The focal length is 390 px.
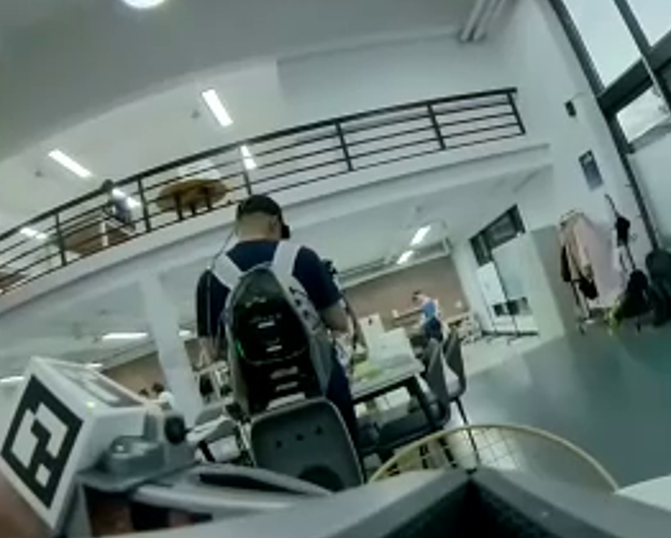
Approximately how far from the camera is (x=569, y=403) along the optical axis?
2376mm

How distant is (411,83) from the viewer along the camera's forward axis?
5087mm

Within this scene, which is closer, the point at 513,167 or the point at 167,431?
the point at 167,431

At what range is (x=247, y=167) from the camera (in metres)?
5.065

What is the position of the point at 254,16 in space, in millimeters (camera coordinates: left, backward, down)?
(1165, -4607, -3077)

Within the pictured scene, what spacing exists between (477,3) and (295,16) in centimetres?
241.1

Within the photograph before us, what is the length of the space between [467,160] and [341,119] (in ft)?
5.610

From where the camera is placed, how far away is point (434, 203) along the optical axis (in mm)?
5161

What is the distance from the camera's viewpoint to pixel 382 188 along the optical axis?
4766 millimetres

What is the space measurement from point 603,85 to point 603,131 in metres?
0.567

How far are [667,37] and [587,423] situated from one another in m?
3.627

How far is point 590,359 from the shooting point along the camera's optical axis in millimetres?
3004

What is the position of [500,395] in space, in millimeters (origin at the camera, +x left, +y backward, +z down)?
(-1476, -3258, 1198)

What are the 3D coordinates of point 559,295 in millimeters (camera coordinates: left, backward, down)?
(-2801, -4343, 333)

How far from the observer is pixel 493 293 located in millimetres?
5587

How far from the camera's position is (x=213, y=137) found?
5.209 meters

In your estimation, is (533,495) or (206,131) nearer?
(533,495)

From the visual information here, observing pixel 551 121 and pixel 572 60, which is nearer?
pixel 572 60

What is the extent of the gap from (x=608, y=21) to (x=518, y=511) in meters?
5.010

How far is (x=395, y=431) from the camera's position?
2148 mm

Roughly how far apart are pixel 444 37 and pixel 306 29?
202.6cm

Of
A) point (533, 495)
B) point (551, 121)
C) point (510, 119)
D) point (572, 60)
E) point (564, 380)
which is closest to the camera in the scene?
point (533, 495)

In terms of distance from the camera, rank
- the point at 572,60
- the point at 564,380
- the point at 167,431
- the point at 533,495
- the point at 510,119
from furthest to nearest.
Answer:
the point at 510,119
the point at 572,60
the point at 564,380
the point at 167,431
the point at 533,495
